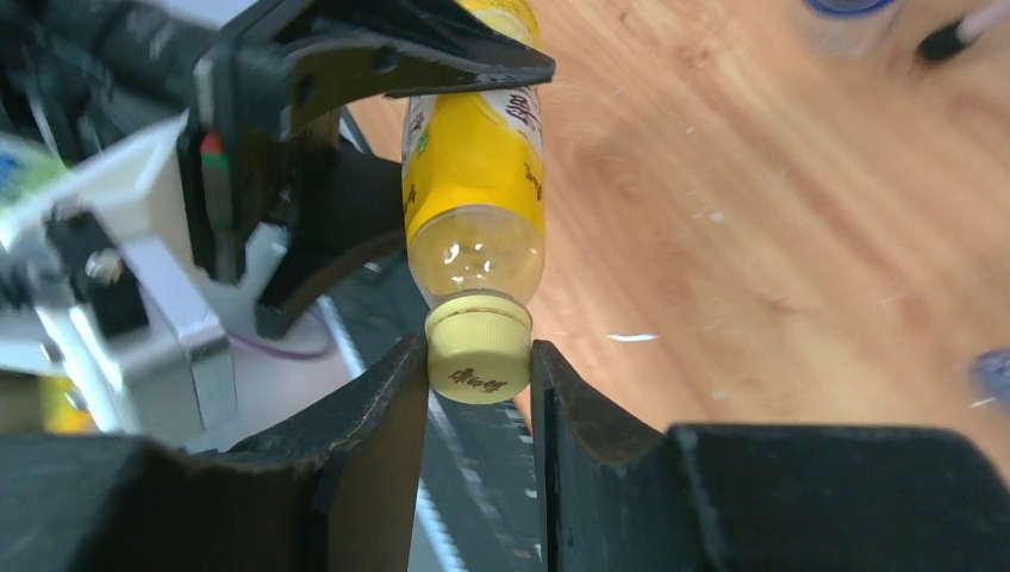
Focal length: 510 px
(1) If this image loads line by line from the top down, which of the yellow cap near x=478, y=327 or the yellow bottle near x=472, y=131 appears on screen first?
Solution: The yellow bottle
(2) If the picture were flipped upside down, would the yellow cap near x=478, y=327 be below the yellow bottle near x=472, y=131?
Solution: No
